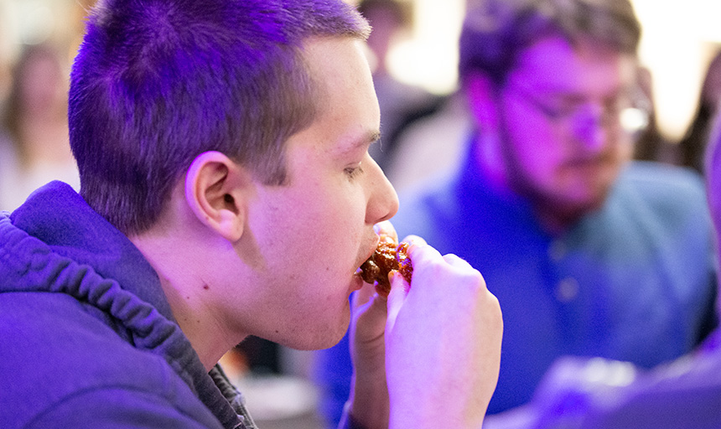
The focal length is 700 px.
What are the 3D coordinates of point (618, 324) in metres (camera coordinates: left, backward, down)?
(-0.82, -2.22, 0.35)

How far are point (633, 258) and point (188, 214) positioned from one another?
1.66 meters

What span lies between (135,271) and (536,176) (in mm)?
1438

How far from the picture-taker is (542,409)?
106 centimetres

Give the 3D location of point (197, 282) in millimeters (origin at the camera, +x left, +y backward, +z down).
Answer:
(271, -1161, 114)

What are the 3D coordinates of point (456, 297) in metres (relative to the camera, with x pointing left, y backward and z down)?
(-0.15, -1.13, 0.13)

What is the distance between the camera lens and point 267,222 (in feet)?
3.76

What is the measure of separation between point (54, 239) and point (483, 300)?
0.68 metres

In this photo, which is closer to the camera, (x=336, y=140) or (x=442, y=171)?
(x=336, y=140)

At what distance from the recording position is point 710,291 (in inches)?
93.1

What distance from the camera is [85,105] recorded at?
1.17 m

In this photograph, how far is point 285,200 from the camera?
114cm

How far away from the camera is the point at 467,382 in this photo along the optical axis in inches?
42.2

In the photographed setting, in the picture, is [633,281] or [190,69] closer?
[190,69]

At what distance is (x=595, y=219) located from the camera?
2.31 m

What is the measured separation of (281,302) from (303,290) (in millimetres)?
44

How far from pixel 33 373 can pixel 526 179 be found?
165 cm

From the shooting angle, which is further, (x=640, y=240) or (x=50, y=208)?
(x=640, y=240)

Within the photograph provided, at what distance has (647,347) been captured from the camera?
2240 millimetres

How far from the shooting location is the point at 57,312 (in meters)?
0.97

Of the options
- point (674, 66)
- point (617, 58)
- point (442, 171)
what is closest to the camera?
point (617, 58)

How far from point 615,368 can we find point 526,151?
70cm

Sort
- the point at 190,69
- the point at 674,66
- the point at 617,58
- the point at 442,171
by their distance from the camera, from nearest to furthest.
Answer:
the point at 190,69 < the point at 617,58 < the point at 442,171 < the point at 674,66
